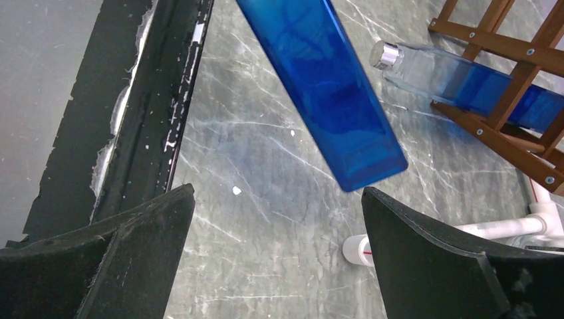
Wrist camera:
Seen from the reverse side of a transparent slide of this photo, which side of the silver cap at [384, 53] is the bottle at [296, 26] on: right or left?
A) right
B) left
A) right
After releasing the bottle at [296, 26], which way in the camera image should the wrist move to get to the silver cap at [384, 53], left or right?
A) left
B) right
B) right
